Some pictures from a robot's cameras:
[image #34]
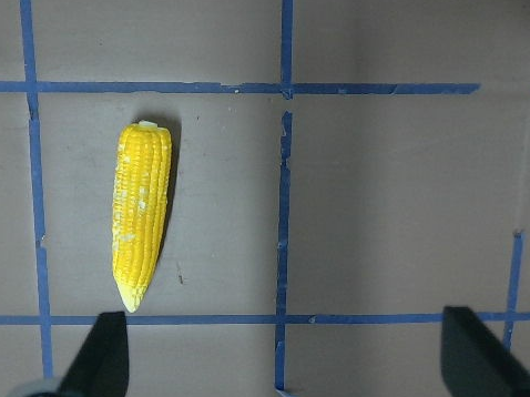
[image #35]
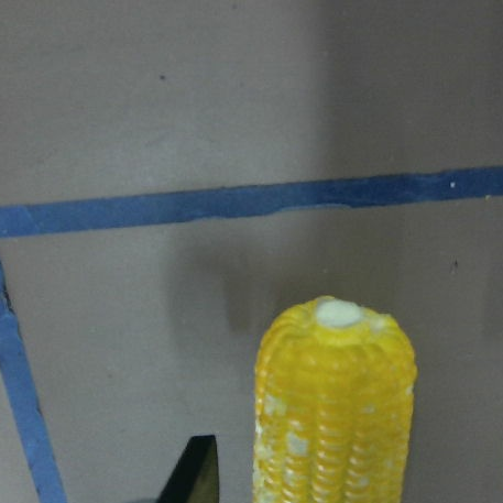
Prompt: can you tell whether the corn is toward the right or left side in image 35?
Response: Right.

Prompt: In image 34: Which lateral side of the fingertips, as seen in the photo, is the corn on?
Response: Left.

